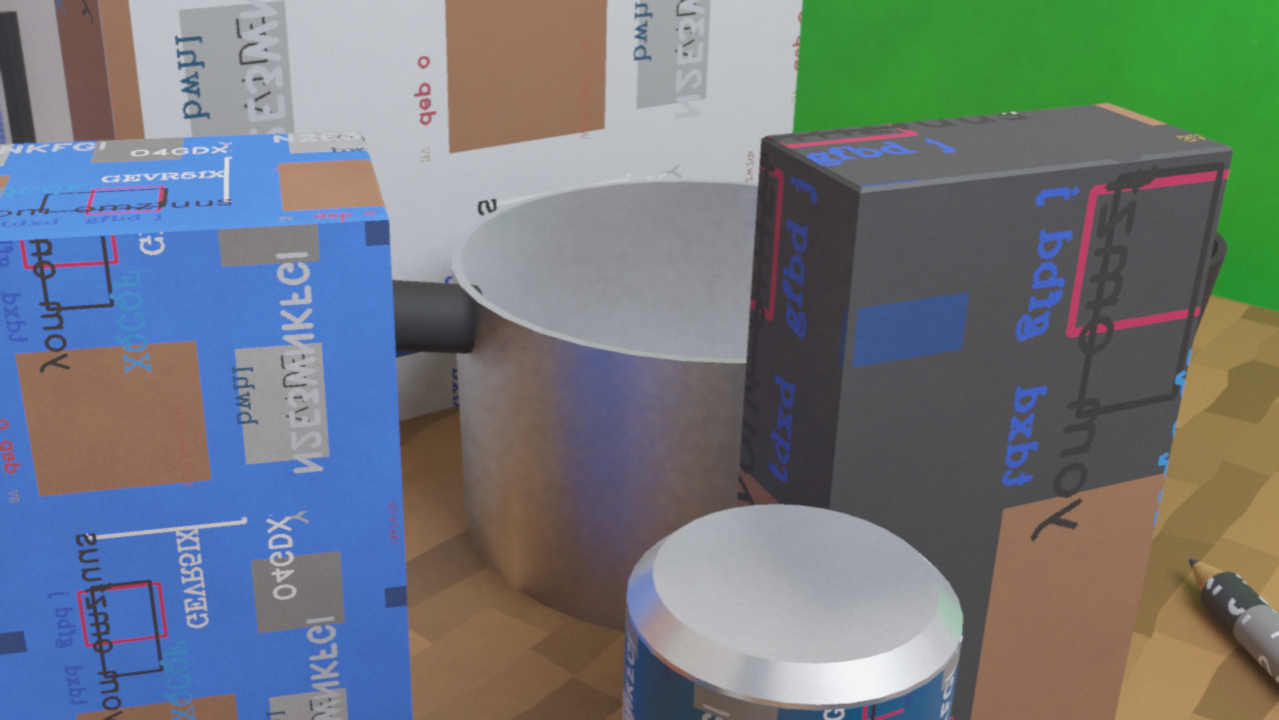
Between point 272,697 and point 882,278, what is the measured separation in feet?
0.545

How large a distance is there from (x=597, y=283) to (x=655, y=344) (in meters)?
0.038

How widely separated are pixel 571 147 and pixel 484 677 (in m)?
0.231

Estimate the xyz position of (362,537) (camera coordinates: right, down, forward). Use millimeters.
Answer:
(-60, 38, 305)

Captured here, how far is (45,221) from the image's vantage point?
269 millimetres

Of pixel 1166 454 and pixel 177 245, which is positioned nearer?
pixel 177 245

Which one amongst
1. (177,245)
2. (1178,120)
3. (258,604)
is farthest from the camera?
(1178,120)

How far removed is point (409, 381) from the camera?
0.554 meters

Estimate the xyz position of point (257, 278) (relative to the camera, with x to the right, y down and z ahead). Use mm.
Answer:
(-75, -16, 276)

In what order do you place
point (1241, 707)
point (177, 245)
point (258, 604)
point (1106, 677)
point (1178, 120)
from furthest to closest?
1. point (1178, 120)
2. point (1241, 707)
3. point (1106, 677)
4. point (258, 604)
5. point (177, 245)

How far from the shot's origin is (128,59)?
0.448 meters

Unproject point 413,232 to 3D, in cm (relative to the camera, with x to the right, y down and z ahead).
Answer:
(-8.5, -4.8, 53.1)

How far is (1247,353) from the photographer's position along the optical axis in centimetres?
64.6

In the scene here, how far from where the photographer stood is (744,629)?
8.25 inches

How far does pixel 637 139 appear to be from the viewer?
1.896ft

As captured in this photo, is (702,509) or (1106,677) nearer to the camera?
(1106,677)

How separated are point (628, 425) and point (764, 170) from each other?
0.139m

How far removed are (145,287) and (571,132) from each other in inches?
11.96

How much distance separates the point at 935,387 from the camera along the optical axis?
0.273 meters

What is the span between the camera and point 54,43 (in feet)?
5.541

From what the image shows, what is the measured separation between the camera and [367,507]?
30.3 centimetres

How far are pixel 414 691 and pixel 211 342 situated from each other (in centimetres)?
16.2

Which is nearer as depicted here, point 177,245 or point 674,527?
point 177,245
